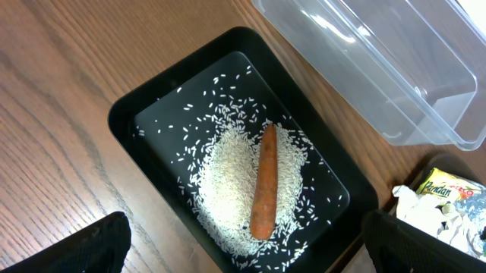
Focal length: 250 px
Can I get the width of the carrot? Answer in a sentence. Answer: I'd say 2.2cm.
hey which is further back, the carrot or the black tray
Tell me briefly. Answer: the black tray
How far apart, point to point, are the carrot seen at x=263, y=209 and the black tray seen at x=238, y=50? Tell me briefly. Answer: Close to 19.1cm.
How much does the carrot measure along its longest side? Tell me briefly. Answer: Roughly 12.5cm.
